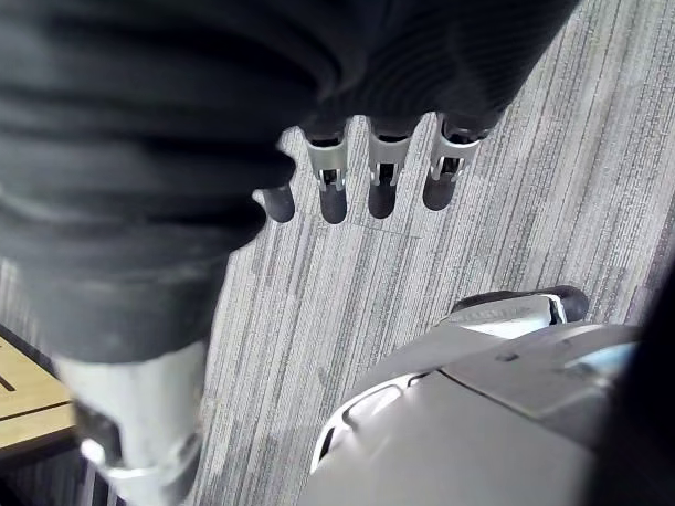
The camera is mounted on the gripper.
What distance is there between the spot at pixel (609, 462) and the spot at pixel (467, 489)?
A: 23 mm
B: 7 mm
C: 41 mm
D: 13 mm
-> C
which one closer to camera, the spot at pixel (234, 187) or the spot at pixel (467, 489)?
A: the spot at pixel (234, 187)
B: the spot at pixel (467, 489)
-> A
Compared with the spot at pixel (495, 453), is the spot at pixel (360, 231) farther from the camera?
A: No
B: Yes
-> B
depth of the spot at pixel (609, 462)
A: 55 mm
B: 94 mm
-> B
